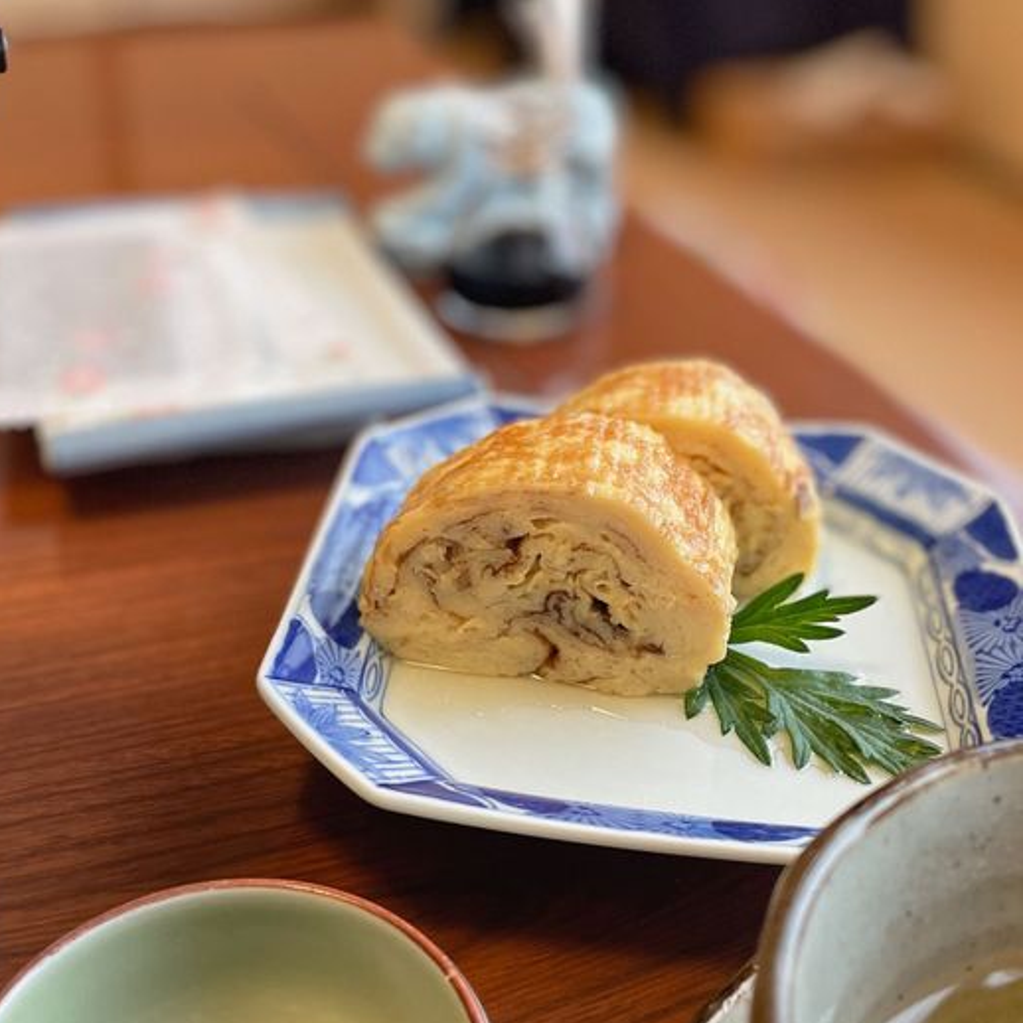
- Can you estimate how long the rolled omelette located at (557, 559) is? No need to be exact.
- 7cm
